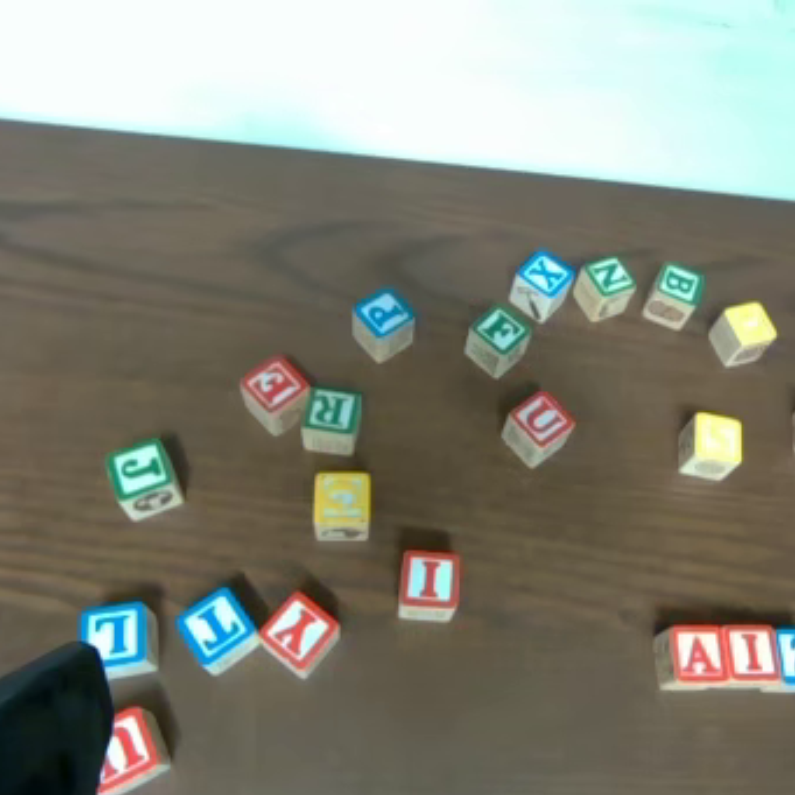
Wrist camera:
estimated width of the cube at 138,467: 32 millimetres
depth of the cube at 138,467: 412 millimetres
